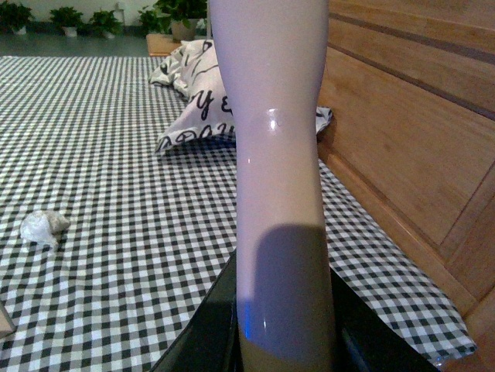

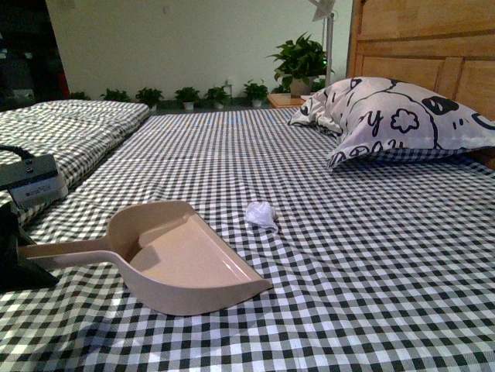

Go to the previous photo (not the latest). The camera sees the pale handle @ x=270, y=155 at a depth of 8.0 centimetres.
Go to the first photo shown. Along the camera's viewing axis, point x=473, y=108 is 40.8 centimetres out.
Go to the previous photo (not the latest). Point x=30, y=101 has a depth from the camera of 90.4 centimetres.
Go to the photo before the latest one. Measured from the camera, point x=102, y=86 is 106.4 centimetres away.
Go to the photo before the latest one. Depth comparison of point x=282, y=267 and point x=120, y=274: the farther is point x=120, y=274.
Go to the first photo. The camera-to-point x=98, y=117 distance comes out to 86.5 centimetres.
